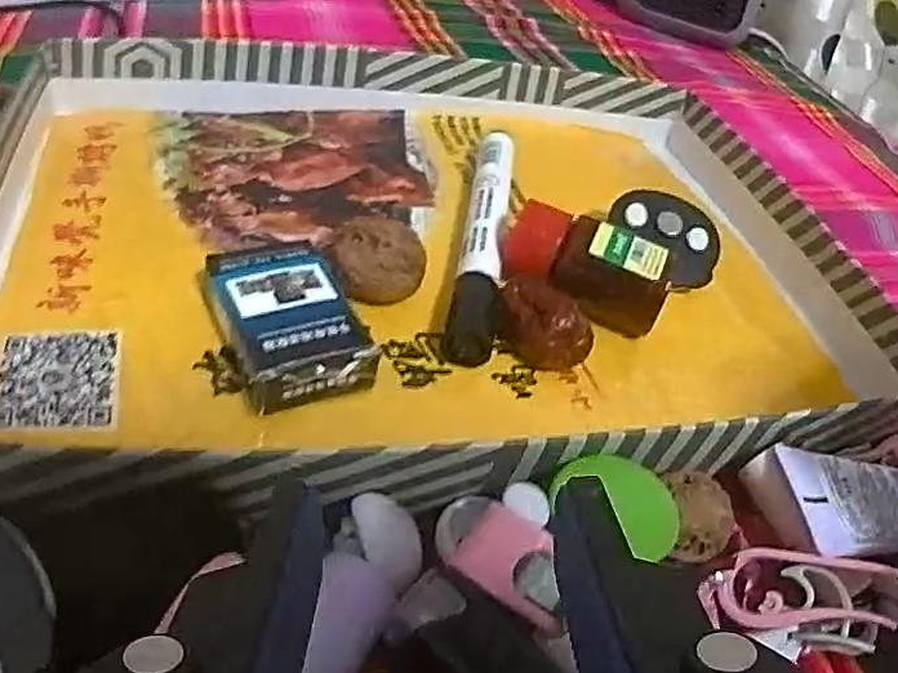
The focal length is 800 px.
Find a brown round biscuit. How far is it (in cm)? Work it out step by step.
Location: (382, 263)
Edge pixels: (361, 216), (400, 301)
Apparent span = √((400 - 361)² + (301 - 216)²) = 94 px
Real span ≈ 3.0 cm
Distance from the camera = focal length × real span / apparent span = 800 × 3.0 / 94 = 25.5 cm
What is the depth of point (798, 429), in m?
0.214
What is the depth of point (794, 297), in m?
0.317
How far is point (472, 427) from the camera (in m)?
0.227
